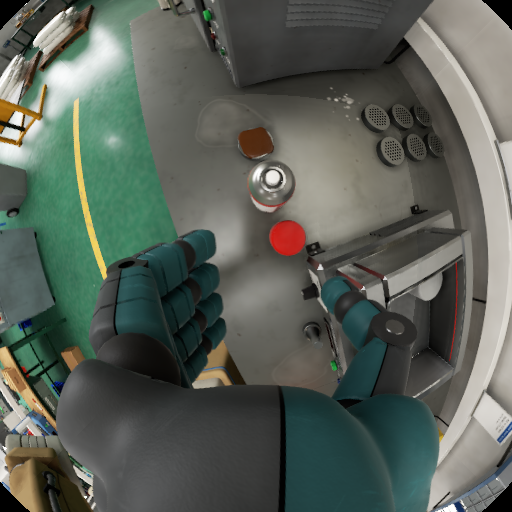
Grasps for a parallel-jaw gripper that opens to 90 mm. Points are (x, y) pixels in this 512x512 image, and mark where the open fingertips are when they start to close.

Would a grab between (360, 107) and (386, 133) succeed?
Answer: Yes

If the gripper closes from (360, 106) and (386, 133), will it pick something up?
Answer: Yes

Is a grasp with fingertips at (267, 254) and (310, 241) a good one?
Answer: No

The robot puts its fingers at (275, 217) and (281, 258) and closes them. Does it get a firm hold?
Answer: No

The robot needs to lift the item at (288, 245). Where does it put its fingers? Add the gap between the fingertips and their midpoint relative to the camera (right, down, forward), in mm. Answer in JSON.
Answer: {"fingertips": [[263, 242], [308, 231]], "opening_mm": 89, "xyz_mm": [58, -38, 392]}

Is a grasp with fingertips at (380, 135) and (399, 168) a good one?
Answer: Yes

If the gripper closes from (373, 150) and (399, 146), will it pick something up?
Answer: Yes

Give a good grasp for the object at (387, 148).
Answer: [[379, 136], [398, 169]]

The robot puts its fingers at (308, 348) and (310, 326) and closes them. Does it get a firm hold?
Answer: Yes

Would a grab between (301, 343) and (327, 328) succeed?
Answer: Yes

